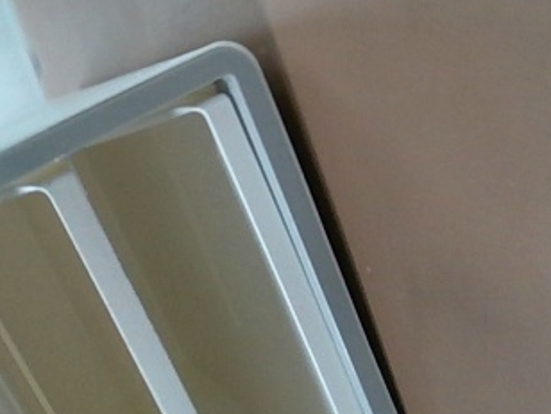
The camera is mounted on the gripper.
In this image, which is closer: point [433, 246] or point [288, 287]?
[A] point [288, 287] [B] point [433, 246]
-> B
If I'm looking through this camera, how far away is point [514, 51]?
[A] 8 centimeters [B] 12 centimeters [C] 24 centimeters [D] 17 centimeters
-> D
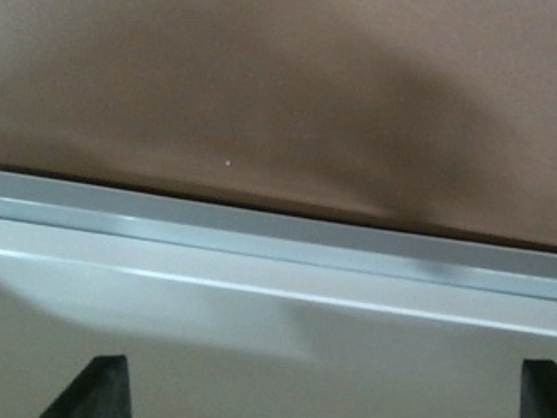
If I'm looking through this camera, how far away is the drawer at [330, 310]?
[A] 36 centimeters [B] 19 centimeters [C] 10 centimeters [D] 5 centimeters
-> B
